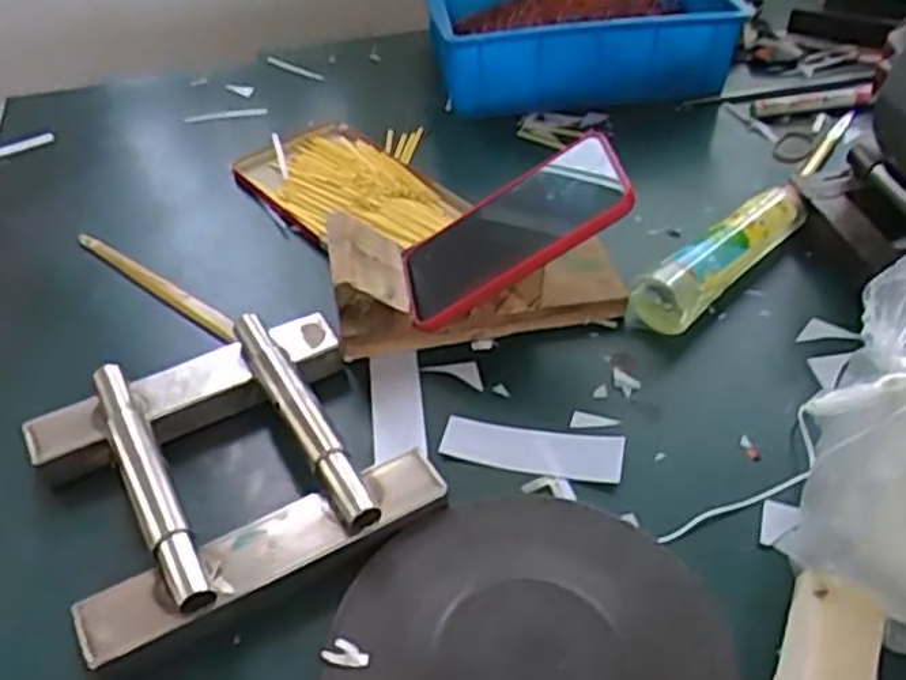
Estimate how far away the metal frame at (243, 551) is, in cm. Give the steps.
Opposite edges: (77, 642), (444, 479)
Real span: about 23.4 cm
Span in the image = sqrt((444 - 77)^2 + (642 - 479)^2) = 402 px
Focal length: about 860 px
Distance = focal length * real span / span in the image = 860 * 23.4 / 402 = 50.1 cm
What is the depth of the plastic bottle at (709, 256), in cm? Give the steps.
Opposite edges: (641, 323), (791, 187)
Real span: about 15.2 cm
Span in the image = sqrt((791 - 641)^2 + (323 - 187)^2) = 202 px
Distance = focal length * real span / span in the image = 860 * 15.2 / 202 = 64.7 cm
